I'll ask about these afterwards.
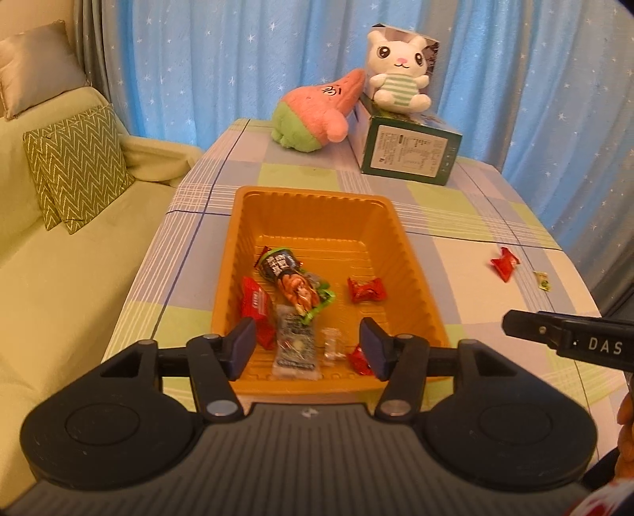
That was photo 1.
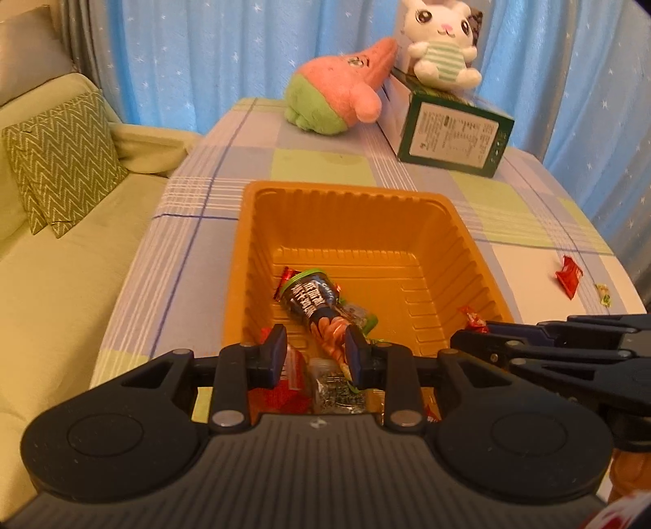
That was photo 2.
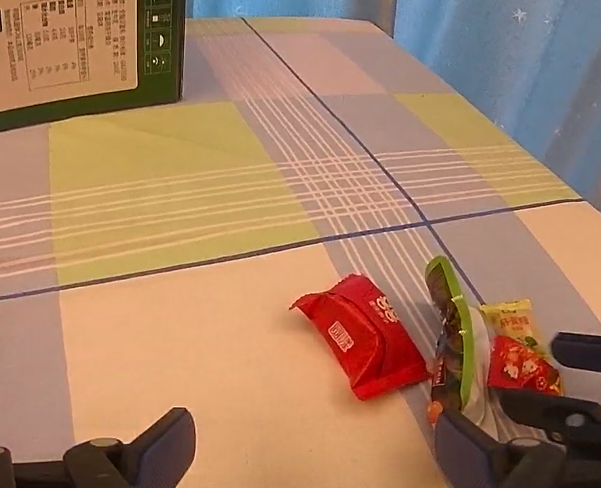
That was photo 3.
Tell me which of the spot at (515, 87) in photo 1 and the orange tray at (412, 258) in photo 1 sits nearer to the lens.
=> The orange tray at (412, 258) in photo 1.
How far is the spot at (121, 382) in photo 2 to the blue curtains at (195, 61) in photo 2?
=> ~42.4in.
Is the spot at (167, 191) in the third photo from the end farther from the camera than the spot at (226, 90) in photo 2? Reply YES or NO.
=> YES.
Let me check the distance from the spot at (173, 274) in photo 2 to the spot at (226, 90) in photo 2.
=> ~32.6in.
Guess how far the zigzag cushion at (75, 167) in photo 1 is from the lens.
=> ~30.2in.
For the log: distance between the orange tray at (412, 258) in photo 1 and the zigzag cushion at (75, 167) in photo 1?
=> ~42.4in.
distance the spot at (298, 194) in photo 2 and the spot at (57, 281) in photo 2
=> ~30.5in.
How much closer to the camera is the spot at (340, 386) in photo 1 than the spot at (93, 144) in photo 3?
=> 5.3in.
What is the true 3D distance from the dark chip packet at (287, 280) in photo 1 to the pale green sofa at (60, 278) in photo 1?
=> ~32.6in.
